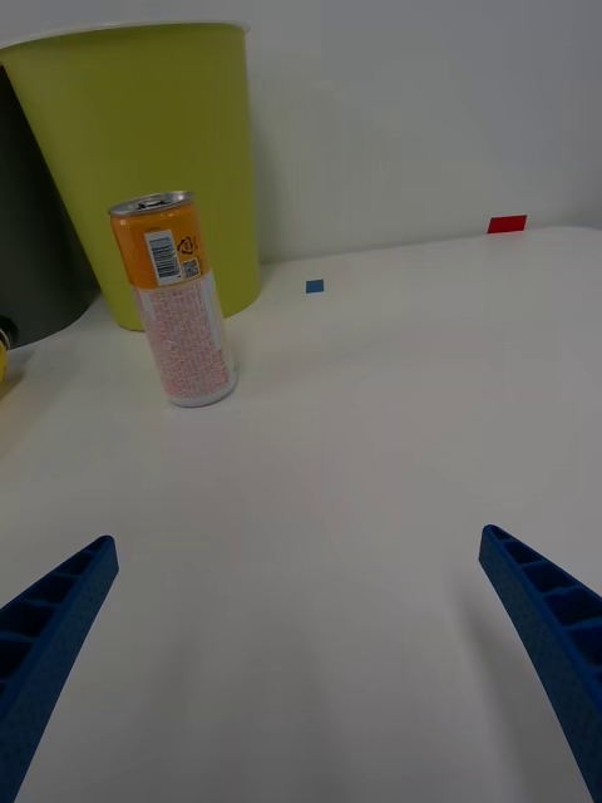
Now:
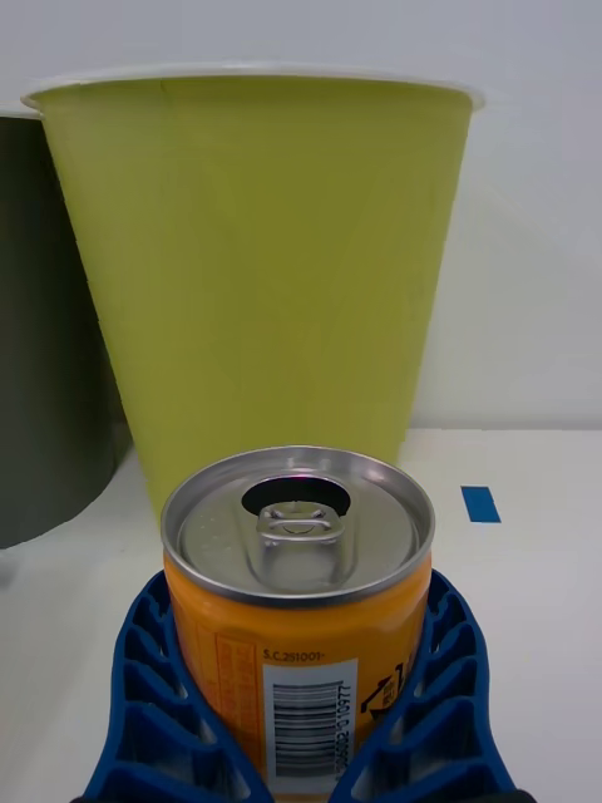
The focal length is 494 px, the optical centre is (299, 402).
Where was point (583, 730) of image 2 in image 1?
[329, 346]
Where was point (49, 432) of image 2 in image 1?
[38, 268]
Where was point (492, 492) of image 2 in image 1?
[324, 281]
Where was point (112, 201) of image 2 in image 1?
[49, 105]
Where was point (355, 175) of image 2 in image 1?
[164, 75]
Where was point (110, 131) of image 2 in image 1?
[41, 66]
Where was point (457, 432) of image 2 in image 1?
[314, 259]
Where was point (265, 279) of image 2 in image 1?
[133, 136]
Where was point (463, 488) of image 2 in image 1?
[307, 282]
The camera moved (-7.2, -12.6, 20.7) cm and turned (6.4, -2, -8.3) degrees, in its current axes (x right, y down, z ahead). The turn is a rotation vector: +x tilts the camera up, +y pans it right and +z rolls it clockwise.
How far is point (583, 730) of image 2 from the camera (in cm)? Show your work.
Match in image 1: (329, 346)
Lens distortion: small
Corrected for the turn = (329, 346) rotated by (-6.4, 2, 8.3) degrees = (350, 407)
Shift in y = 407 - 730 = -323 px
Pixels from centre = 407 - 402 = 5 px
Depth = (focal length · move down - pixels from centre · move ahead) / shift = (494 · (-12.6) - 5 · 20.7) / (-323) = (-6224.4 - 103.5) / (-323) = -6327.9 / (-323) = 19.6 cm
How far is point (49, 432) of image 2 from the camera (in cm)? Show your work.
Match in image 1: (38, 268)
Lens distortion: small
Corrected for the turn = (38, 268) rotated by (-6.4, 2, 8.3) degrees = (83, 294)
Shift in y = 294 - 432 = -138 px
Pixels from centre = 294 - 402 = -108 px
Depth = (focal length · move down - pixels from centre · move ahead) / shift = (494 · (-12.6) - (-108) · 20.7) / (-138) = (-6224.4 - (-2235.6)) / (-138) = -3988.8 / (-138) = 28.9 cm
